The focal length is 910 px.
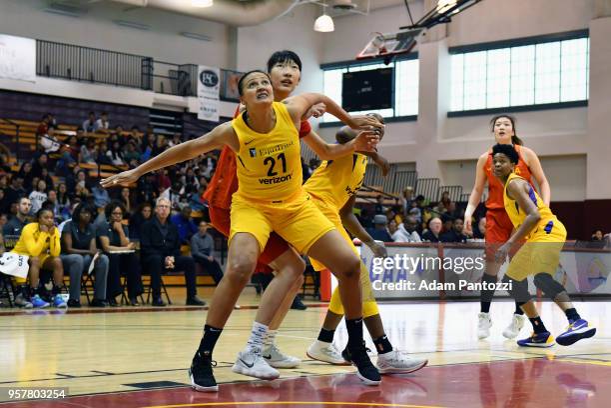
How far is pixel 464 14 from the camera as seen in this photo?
2736 centimetres

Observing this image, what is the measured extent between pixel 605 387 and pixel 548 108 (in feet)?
71.0

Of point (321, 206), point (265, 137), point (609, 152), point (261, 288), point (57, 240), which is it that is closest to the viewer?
point (265, 137)

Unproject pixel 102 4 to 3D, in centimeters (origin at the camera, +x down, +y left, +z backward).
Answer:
(-572, 583, -2617)

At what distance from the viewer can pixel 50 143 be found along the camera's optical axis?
21.9 meters

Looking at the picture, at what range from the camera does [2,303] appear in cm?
1266

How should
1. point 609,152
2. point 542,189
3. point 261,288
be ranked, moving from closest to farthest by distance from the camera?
1. point 542,189
2. point 261,288
3. point 609,152

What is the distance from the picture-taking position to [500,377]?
5.52 m

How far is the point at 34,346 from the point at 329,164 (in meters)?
2.86

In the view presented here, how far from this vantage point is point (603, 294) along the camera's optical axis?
14.5 metres

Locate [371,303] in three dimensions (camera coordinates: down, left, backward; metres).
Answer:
(0.64, -0.42, -5.83)

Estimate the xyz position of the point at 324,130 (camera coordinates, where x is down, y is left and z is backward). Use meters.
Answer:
(-2.47, -0.66, -30.70)

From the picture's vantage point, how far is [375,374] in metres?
5.21

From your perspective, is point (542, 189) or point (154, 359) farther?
point (542, 189)

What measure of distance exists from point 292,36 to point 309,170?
299 inches

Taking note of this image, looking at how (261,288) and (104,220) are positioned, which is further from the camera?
(261,288)

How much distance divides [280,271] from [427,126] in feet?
74.7

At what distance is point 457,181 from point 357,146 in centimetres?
2248

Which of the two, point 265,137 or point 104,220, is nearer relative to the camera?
point 265,137

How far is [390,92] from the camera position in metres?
25.7

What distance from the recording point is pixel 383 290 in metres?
14.0

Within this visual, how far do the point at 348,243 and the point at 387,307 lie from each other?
319 inches

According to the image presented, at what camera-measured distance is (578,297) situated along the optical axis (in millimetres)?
14289
